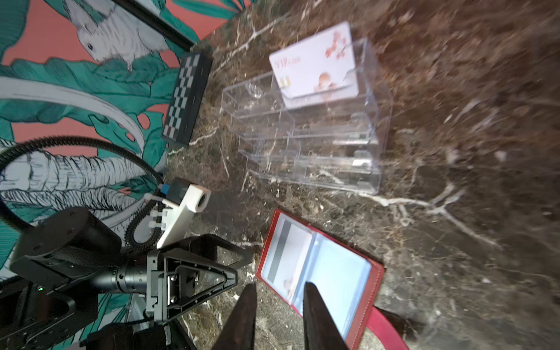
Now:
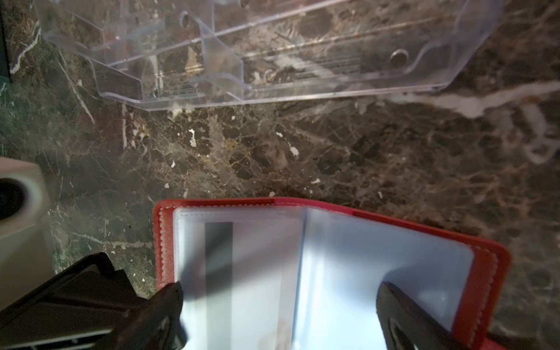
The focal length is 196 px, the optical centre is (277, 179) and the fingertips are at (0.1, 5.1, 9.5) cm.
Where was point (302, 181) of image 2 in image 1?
[323, 220]
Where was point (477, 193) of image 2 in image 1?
[387, 234]
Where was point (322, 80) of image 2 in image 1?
[335, 182]
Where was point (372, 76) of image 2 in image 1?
[352, 185]
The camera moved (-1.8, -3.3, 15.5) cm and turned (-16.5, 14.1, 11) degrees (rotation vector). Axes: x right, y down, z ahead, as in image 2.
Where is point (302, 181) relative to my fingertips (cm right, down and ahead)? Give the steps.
In image 1: (323, 220)
Lens distortion: small
Without the rotation = (323, 220) rotated by (16.5, -14.1, -11) degrees = (275, 158)
Disparity in x = 275 - 302 = -27 px
Pixels from centre = 275 - 277 = -2 px
Depth = (focal length * move right - pixels from centre * move ahead) / disparity = (196 * (-1.8) - (-2) * 15.5) / (-27) = (-352.8 - (-31)) / (-27) = -321.8 / (-27) = 11.9 cm
Right of the camera = (x - centre x) * depth / focal length = (302 - 277) * 11.9 / 196 = 1.5 cm
Down from the camera = (y - centre y) * depth / focal length = (181 - 179) * 11.9 / 196 = 0.1 cm
From the fingertips = (right, down, depth) - fingertips = (1.5, 0.1, 11.9) - (0.1, 5.1, 9.5) = (1.4, -5.0, 2.4) cm
Would closing now pinch that exact spot? no
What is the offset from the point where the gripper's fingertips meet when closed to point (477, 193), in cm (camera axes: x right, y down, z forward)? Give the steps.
In image 1: (387, 234)
Lens distortion: small
Without the rotation = (387, 234) rotated by (16.5, -14.1, -11) degrees = (331, 159)
Disparity in x = 331 - 477 = -146 px
Pixels from centre = 331 - 277 = 54 px
Depth = (focal length * move right - pixels from centre * move ahead) / disparity = (196 * (-1.8) - 54 * 15.5) / (-146) = (-352.8 - 837) / (-146) = -1189.8 / (-146) = 8.1 cm
Right of the camera = (x - centre x) * depth / focal length = (477 - 277) * 8.1 / 196 = 8.3 cm
Down from the camera = (y - centre y) * depth / focal length = (193 - 179) * 8.1 / 196 = 0.6 cm
From the fingertips = (right, down, depth) - fingertips = (8.3, 0.6, 8.1) - (0.1, 5.1, 9.5) = (8.2, -4.5, -1.4) cm
Would closing now pinch that exact spot? no
